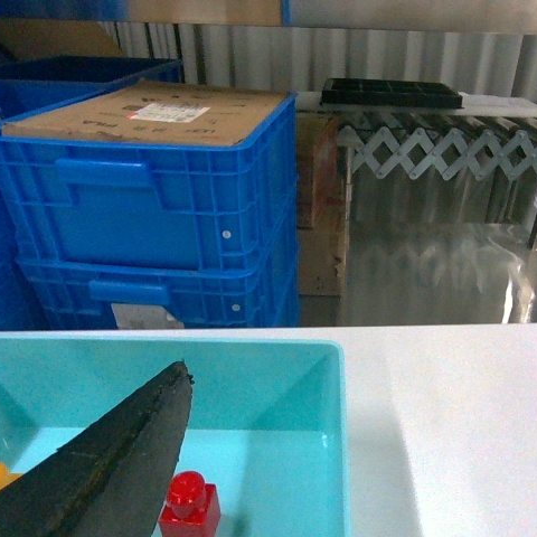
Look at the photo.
Q1. gripper needs to avoid the blue box at (266, 433) — move left or right?
a) right
b) left
A1. a) right

Q2. Tell me if the gripper is on the right or left side of the red block at (191, 509) as shown in the photo.
a) right
b) left
A2. a) right

Q3. what vertical direction in the picture gets the gripper closer to the blue box at (266, 433), down or up?
a) up
b) down
A3. b) down

